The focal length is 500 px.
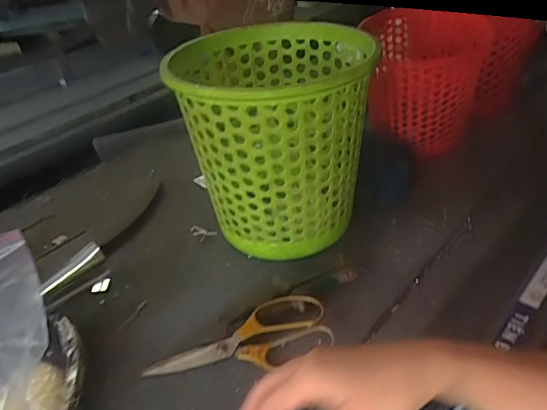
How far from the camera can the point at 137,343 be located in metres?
0.56

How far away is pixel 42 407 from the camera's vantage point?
18.05 inches

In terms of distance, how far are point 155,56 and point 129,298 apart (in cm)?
101.4

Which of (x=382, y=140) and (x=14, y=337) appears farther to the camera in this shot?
(x=382, y=140)

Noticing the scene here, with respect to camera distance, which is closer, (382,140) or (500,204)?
(500,204)

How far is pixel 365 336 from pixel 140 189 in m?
0.48

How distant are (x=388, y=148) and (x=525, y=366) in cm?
50.3

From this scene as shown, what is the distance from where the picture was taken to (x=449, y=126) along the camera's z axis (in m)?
0.81

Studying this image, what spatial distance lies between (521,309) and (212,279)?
357 mm

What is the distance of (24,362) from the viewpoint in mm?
500

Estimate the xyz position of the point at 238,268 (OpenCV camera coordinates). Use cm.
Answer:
(-4.5, 8.3, 65.7)

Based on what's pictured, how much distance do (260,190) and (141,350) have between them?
0.22 m

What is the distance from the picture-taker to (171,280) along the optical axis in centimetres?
65.0

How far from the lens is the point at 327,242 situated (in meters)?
0.65

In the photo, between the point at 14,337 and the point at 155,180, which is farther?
the point at 155,180

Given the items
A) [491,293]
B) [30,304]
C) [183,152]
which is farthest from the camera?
[183,152]

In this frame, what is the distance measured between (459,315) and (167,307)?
0.33m

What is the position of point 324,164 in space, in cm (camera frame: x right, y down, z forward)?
(5.8, -4.5, 56.9)

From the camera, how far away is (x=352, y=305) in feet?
1.87

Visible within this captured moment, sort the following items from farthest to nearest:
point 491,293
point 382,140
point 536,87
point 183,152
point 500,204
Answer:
point 536,87, point 183,152, point 382,140, point 500,204, point 491,293

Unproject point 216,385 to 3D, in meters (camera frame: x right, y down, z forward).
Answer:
(-0.057, 0.182, 0.508)

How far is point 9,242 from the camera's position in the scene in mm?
415

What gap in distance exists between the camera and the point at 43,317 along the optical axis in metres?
0.47
